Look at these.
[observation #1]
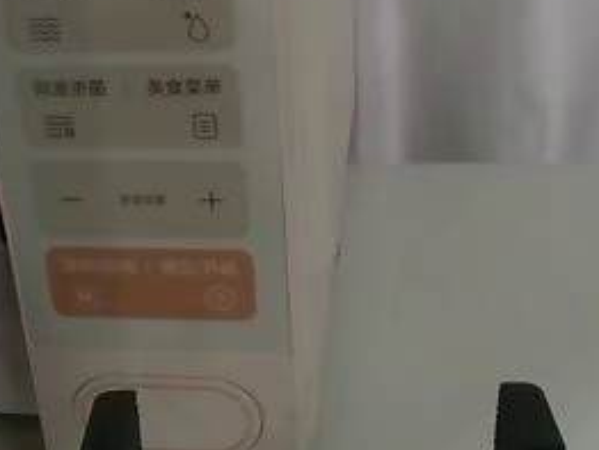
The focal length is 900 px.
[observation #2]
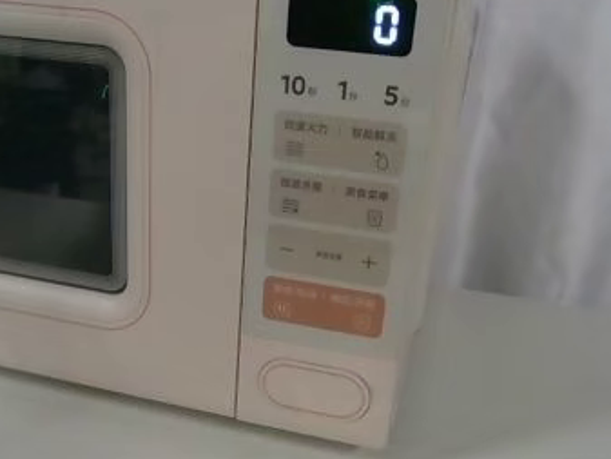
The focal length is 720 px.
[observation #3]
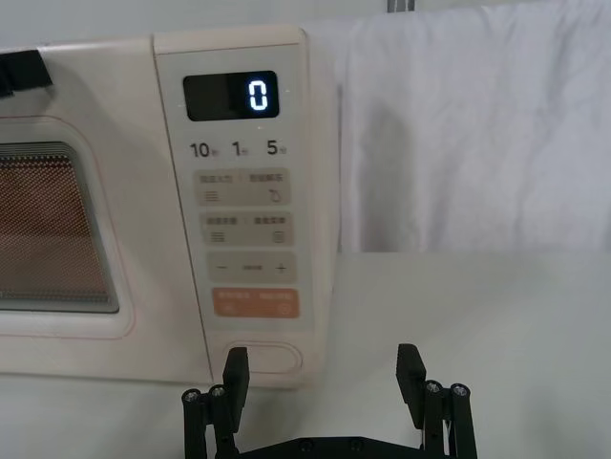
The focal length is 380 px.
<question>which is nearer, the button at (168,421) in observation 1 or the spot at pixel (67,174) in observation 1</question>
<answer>spot at pixel (67,174) in observation 1</answer>
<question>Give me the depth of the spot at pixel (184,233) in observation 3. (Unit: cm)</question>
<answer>23.9</answer>
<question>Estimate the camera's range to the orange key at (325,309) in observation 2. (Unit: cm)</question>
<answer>34.2</answer>
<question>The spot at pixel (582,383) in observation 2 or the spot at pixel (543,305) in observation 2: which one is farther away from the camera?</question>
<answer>spot at pixel (543,305) in observation 2</answer>
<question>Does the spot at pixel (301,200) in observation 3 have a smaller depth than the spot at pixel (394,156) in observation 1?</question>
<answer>Yes</answer>
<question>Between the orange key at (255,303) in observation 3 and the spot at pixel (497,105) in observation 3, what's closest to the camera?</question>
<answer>orange key at (255,303) in observation 3</answer>
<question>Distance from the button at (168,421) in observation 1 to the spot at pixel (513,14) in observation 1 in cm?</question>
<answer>38.0</answer>
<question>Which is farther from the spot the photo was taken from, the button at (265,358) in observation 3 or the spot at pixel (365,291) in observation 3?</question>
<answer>spot at pixel (365,291) in observation 3</answer>
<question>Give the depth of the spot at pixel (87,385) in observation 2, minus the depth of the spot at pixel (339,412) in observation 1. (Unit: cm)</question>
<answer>7.2</answer>
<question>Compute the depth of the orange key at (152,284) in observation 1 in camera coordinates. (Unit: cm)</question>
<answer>25.5</answer>
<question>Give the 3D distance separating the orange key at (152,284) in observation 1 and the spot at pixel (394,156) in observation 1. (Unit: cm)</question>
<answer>37.7</answer>
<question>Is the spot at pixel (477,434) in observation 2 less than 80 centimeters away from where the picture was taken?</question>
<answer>Yes</answer>
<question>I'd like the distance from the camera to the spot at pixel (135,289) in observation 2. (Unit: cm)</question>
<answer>36.4</answer>
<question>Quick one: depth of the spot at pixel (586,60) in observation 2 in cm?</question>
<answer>60.8</answer>
